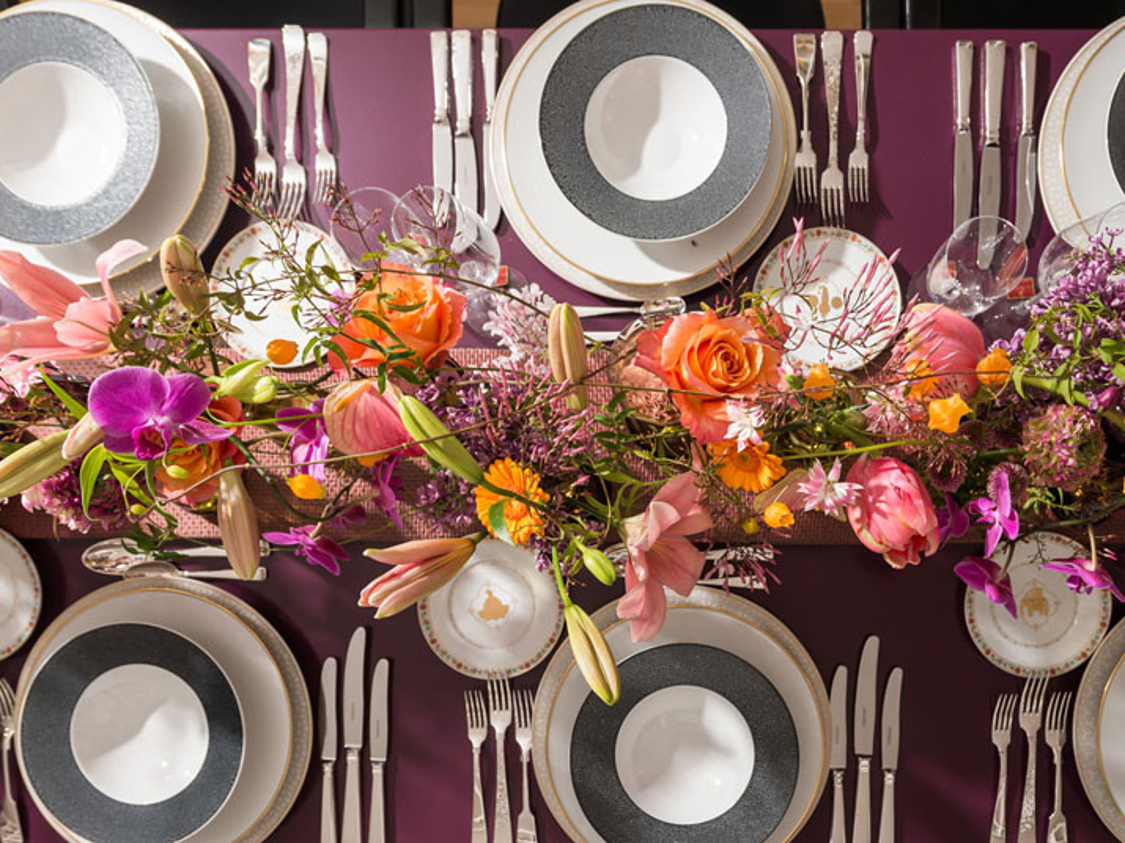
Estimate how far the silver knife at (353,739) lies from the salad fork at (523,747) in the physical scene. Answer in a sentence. The real-world distance between the salad fork at (523,747) and the silver knife at (353,739) is approximately 0.181m.
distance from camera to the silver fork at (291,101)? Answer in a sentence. The estimated depth of the silver fork at (291,101) from the camera is 1.086m.
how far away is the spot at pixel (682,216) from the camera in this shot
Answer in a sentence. Looking through the camera, the spot at pixel (682,216) is about 1.044m away.
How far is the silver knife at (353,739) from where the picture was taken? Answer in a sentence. The z-distance from the camera to the silver knife at (353,739) is 1.078m.
